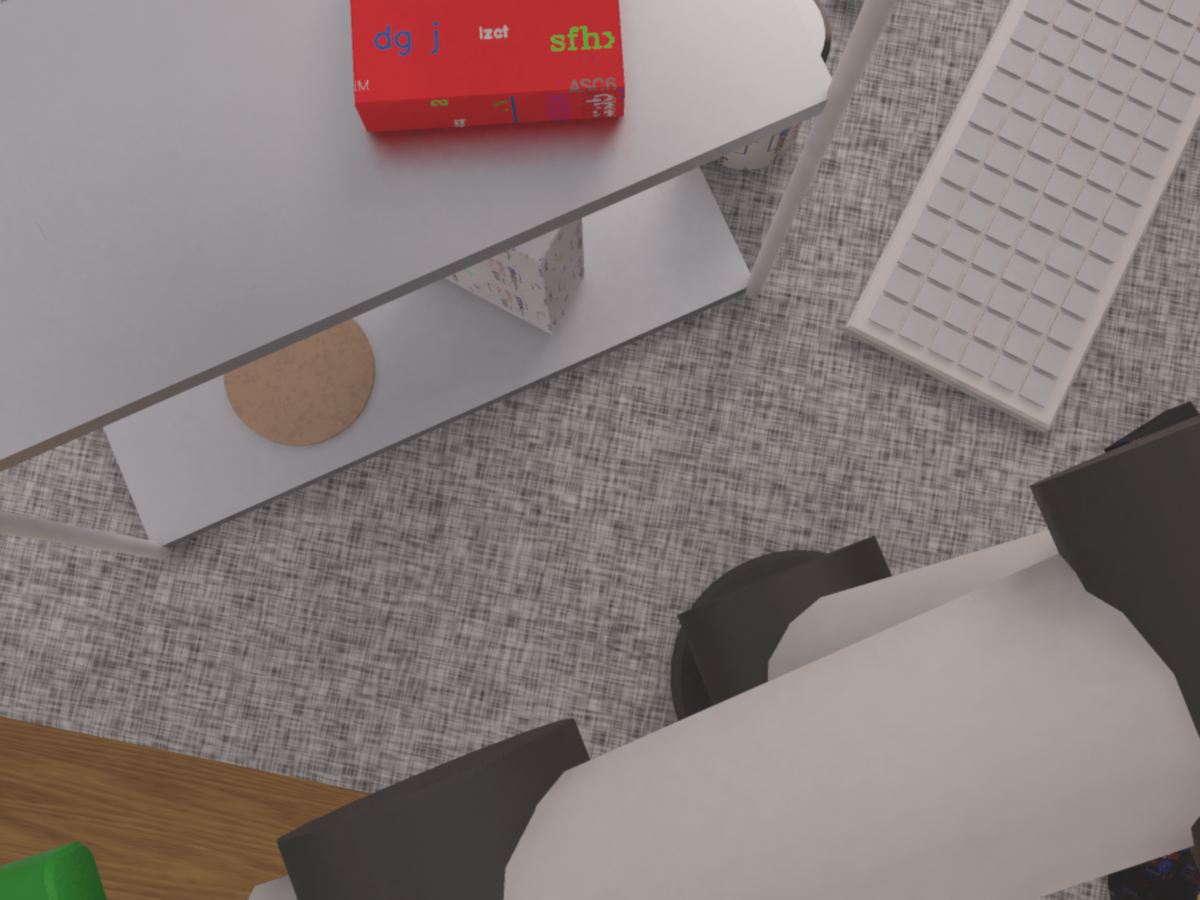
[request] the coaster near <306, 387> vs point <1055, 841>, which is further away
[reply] coaster near <306, 387>
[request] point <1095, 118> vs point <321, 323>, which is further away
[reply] point <1095, 118>
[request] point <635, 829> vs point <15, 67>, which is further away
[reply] point <15, 67>
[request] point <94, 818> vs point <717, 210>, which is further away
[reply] point <94, 818>
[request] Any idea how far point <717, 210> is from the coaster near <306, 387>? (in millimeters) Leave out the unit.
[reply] 257
